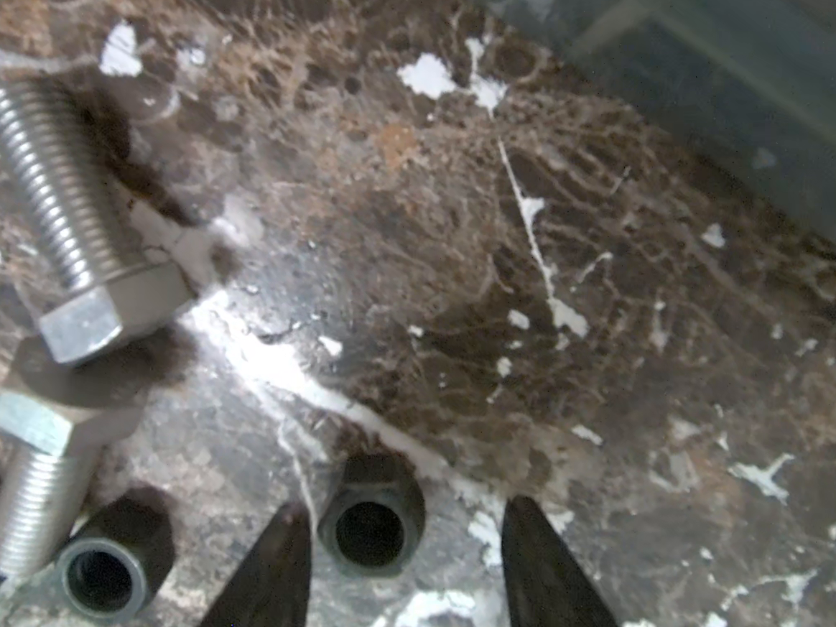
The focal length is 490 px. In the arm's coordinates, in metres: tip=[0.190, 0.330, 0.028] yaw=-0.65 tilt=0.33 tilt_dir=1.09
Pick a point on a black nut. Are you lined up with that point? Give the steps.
Black nut: pixel (369, 528)
Going straight down, the gripper lands at: (405, 500)
Offset right in the picture ≈ -0.008 m
Offset up in the picture ≈ -0.009 m
Picture right, in the arm's axes = (cos(yaw), sin(yaw)) = (cos(-0.65), sin(-0.65)) = (0.796, -0.605)
Picture up, in the arm's axes = (-sin(yaw), cos(yaw)) = (0.605, 0.796)
Move = offset right · picture right + offset up · picture up = -0.008 · (0.796, -0.605) + (-0.009) · (0.605, 0.796) = (-0.012, -0.002) m
Target = tip + move = (0.190, 0.330) + (-0.012, -0.002) = (0.178, 0.328) m
Length of the move = √((-0.012)² + (-0.002)²) = 0.012 m
Lined up (within 0.02 m)? 0.012 < 0.02, so yes
